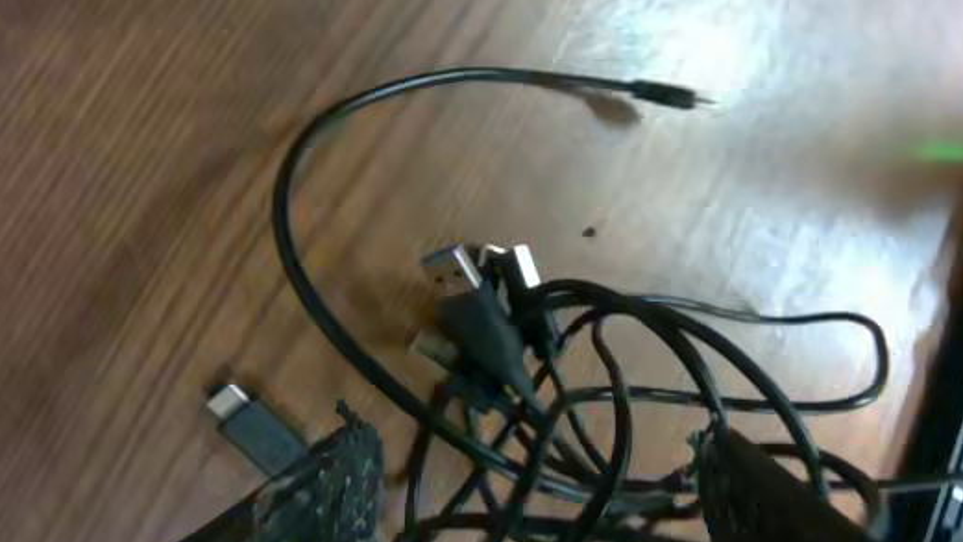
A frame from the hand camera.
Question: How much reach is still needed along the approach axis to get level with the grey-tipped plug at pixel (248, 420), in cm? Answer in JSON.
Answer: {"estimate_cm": 5.0}

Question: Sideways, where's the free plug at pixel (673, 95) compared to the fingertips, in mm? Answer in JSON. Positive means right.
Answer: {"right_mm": 44}

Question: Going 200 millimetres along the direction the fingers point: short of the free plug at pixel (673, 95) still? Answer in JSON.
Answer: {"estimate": false}

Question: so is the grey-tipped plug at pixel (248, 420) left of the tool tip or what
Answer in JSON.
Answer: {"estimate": true}

